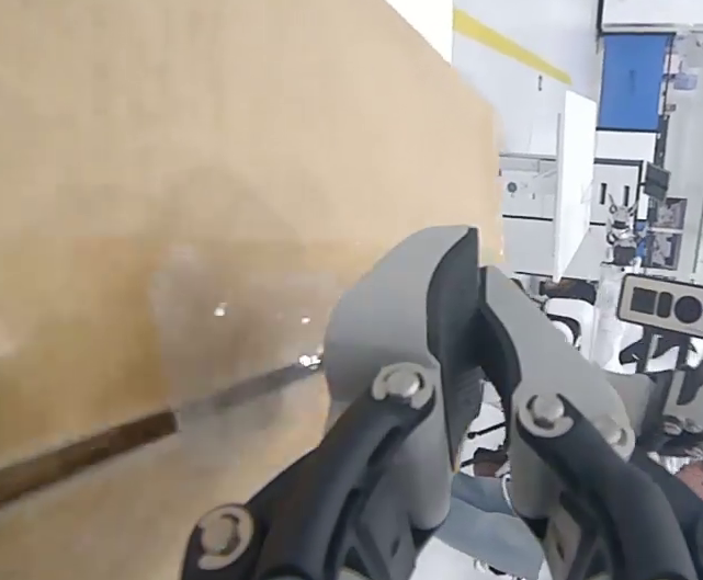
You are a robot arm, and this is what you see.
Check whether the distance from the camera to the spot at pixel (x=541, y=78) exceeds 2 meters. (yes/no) Yes
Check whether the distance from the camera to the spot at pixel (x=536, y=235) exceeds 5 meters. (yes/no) No
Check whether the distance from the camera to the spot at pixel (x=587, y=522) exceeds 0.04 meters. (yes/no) Yes
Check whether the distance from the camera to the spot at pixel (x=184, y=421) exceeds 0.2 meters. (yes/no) No
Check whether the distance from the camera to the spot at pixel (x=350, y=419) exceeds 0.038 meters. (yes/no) Yes
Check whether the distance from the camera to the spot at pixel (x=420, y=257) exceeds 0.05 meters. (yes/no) Yes
